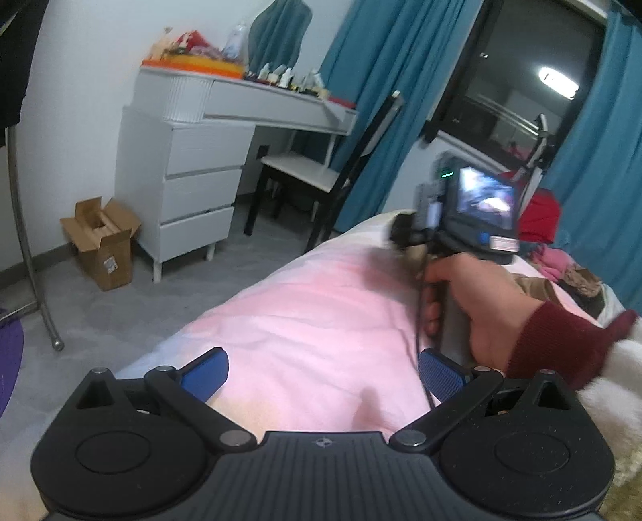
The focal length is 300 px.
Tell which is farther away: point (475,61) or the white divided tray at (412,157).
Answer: can't see any white divided tray
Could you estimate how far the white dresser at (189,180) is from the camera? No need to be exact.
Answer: around 35 in
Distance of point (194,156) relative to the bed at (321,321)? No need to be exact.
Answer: around 33 in
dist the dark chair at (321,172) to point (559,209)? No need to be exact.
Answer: around 48 in
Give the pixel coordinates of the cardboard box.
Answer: (104,241)
